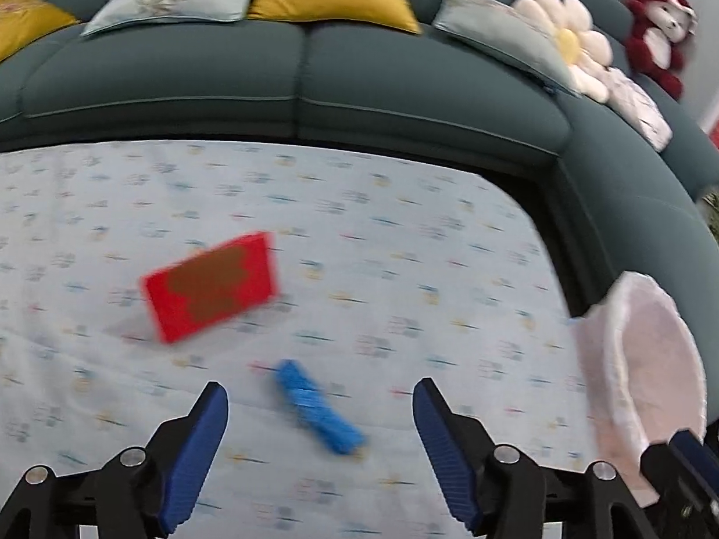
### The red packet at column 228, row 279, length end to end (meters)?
I'd put the red packet at column 228, row 279 at 0.084 meters.

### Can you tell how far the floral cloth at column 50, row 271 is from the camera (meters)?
Estimated at 0.242 meters.

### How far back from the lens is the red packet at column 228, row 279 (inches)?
It's 8.9 inches away.

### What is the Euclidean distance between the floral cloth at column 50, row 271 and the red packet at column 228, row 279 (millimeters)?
It comes to 170 millimeters.

